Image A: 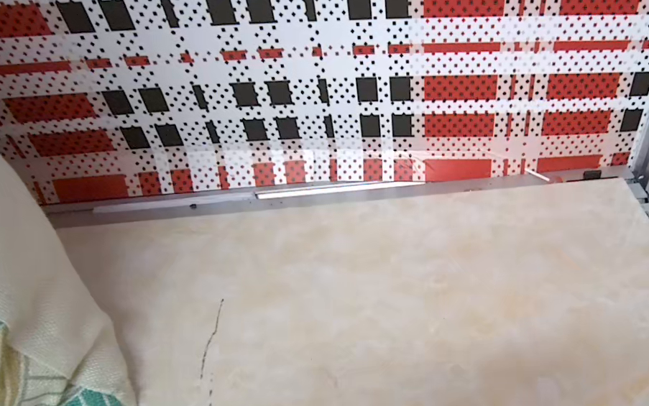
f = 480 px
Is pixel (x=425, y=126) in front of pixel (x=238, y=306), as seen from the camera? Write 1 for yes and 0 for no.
0
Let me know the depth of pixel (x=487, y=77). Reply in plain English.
The depth at pixel (x=487, y=77) is 44.9 cm.
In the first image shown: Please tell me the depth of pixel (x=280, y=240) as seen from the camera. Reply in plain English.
In camera coordinates, pixel (x=280, y=240) has a depth of 43.7 cm.
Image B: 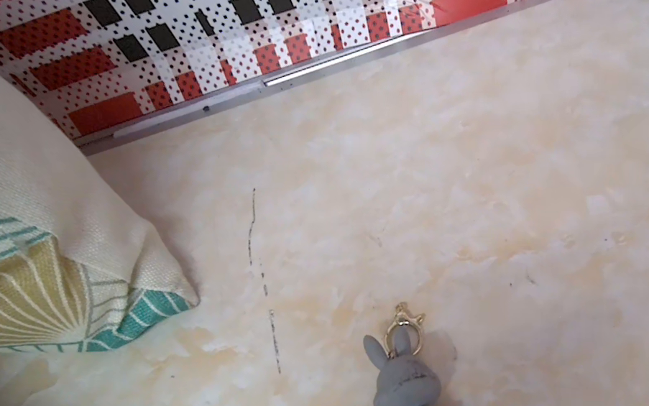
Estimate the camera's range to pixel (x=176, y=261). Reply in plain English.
Pixel (x=176, y=261) sits 35.5 cm from the camera.
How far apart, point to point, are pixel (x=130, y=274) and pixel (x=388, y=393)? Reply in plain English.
Taking depth into account, pixel (x=130, y=274) and pixel (x=388, y=393) are 18.2 cm apart.
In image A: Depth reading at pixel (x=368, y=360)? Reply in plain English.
Pixel (x=368, y=360) sits 32.6 cm from the camera.
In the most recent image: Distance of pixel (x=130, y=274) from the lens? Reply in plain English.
The distance from the camera to pixel (x=130, y=274) comes out to 32.6 cm.
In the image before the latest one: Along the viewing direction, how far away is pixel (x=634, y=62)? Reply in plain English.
The depth at pixel (x=634, y=62) is 41.9 cm.
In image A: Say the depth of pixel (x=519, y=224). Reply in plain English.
The camera sees pixel (x=519, y=224) at a depth of 40.6 cm.
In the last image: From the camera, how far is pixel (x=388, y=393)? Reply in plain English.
Pixel (x=388, y=393) has a depth from the camera of 22.6 cm.
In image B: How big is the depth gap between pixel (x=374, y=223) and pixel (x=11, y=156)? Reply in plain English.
The depth of pixel (x=374, y=223) exceeds that of pixel (x=11, y=156) by 4.4 cm.
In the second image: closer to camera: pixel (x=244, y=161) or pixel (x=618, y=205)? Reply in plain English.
Depth-wise, of pixel (x=244, y=161) and pixel (x=618, y=205), the nearer is pixel (x=618, y=205).
